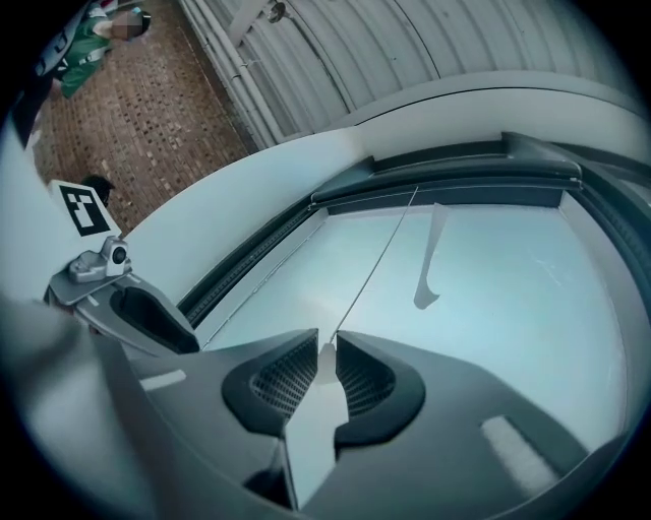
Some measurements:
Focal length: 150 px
Query: Which object lies further away from the lens, the dark top rail at (448, 187) or the surface at (341, 161)?
Result: The surface at (341, 161) is further away.
Query: Tell me which of the surface at (323, 384) and the surface at (380, 217) is more distant from the lens.
Result: Farther: the surface at (380, 217)
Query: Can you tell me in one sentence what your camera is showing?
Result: A wide-angle view looks past two gripper fingers with black ridged pads at a pale, smooth panel with a dark rail along its far edge, while a person stands on a brown floor at the upper left.
Query: Please tell me the depth of the surface at (250, 321) as seen from the camera. Round it.
Result: Depth: 31 cm.
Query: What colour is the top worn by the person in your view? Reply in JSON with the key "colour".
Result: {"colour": "green"}
Query: The surface at (448, 343) or the surface at (411, 207), which one's closer?
Result: It's the surface at (448, 343).
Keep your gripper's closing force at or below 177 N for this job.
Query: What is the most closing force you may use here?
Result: You may use at most 177 N of closing force.
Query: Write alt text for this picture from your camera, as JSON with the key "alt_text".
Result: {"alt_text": "Fisheye view of a gripper in front of a pale panel edged by a dark rail, with a corrugated surface behind"}
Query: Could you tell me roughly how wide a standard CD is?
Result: About 12 cm across
